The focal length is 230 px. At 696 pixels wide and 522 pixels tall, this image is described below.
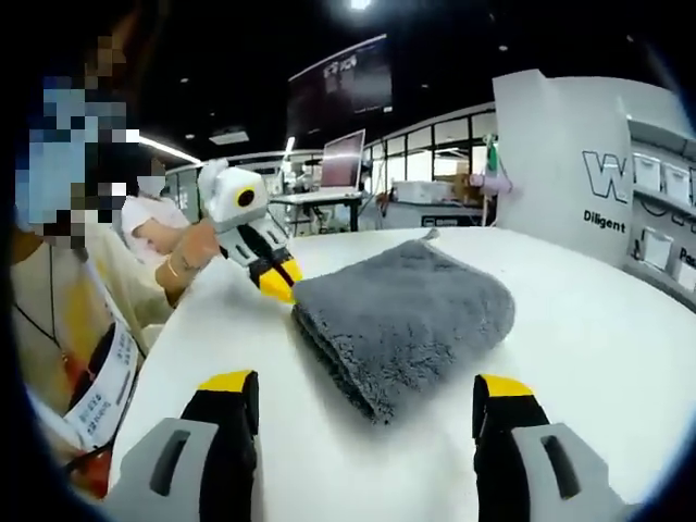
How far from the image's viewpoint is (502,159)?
210.5 cm

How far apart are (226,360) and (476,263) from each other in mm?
483

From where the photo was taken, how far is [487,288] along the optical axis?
18.7 centimetres

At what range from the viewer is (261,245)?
26.4 cm

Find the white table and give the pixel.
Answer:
(609,326)

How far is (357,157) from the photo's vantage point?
765mm

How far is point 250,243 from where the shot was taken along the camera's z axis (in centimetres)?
26.4

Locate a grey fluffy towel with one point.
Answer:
[408,315]

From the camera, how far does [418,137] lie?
4370 mm

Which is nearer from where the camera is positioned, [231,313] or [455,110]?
[231,313]

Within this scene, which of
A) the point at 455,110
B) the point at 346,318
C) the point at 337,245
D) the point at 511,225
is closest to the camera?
the point at 346,318

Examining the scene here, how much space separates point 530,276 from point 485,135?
368.9 cm

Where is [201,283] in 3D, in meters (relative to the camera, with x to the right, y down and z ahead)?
(-0.300, 0.022, 0.359)

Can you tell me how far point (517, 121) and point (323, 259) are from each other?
283.2 centimetres

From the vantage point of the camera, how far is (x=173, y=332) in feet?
0.686

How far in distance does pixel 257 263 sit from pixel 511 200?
2793mm

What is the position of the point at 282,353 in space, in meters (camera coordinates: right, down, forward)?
(-0.075, 0.079, 0.201)

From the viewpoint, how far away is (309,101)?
0.790m

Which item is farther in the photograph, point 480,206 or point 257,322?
point 480,206

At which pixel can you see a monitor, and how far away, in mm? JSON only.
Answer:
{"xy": [339, 163], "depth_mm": 870}
